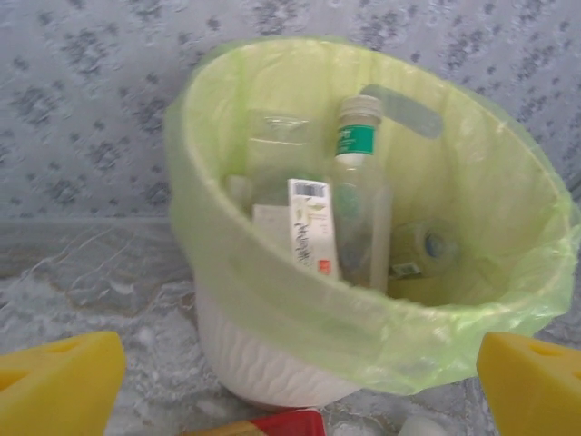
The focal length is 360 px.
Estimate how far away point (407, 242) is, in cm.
32.4
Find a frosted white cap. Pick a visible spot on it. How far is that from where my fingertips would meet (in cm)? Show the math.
Where the fingertips would meet: at (299, 352), depth ≈ 9.3 cm
Frosted white cap: at (358, 104), depth ≈ 32.8 cm
Forward = object depth - fingertip depth = 32.8 - 9.3 = 23.5 cm
Right of the fingertips ≈ 5.7 cm
Down from the fingertips ≈ -14.0 cm
Straight-line distance = sqrt(forward^2 + right^2 + down^2) = sqrt(23.5^2 + 5.7^2 + (-14.0)^2) = 27.9 cm
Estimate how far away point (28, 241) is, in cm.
44.2
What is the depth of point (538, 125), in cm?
55.2
